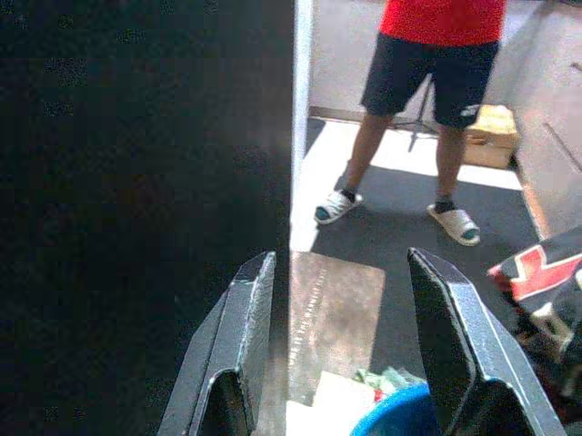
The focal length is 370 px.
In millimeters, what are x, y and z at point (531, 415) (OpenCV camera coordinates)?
(40, 32, 62)

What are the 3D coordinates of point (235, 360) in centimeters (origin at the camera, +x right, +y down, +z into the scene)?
(-1.1, 2.6, 7.0)

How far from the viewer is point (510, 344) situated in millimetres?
72

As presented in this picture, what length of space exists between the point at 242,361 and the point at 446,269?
0.054 m

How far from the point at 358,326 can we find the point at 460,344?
106.1 cm

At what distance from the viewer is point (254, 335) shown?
7.9 centimetres

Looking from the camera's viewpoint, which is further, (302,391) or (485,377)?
(302,391)

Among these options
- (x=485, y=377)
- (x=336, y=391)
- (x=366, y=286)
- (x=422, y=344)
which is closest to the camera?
(x=485, y=377)

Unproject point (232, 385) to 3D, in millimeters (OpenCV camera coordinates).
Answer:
(-11, 30, 69)

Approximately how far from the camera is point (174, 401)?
0.067 metres

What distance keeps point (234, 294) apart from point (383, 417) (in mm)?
451

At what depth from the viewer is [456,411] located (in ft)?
0.238

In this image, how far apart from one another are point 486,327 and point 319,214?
1.383 m

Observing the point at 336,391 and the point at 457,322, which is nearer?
the point at 457,322

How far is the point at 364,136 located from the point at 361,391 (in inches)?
33.81

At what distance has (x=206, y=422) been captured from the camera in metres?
0.065

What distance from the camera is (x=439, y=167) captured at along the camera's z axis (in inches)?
55.53

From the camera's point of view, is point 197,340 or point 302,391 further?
point 302,391

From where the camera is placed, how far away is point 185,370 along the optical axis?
0.071m

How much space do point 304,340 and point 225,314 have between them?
1016mm

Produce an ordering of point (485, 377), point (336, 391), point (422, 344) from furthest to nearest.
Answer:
point (336, 391) → point (422, 344) → point (485, 377)

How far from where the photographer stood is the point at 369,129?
51.74 inches

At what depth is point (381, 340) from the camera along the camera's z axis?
1.055 m
